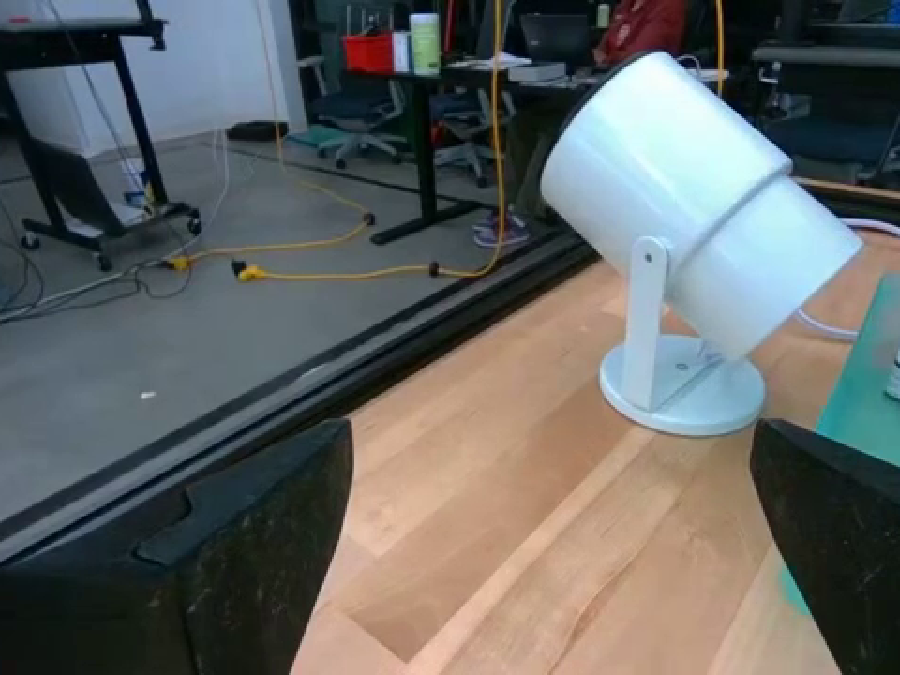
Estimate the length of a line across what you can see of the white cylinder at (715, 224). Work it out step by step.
Real span ≈ 14.8 cm
Endpoints: (579, 107), (804, 300)
Span in pixels = sqrt((804 - 579)^2 + (300 - 107)^2) = 296 px
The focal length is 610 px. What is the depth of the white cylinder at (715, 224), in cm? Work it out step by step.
Depth = focal length * real span / span in pixels = 610 * 14.8 / 296 = 30.5 cm
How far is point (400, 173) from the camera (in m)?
3.369
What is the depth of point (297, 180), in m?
3.208
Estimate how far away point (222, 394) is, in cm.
159.1
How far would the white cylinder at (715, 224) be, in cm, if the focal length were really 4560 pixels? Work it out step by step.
Depth = focal length * real span / span in pixels = 4560 * 14.8 / 296 = 228.0 cm
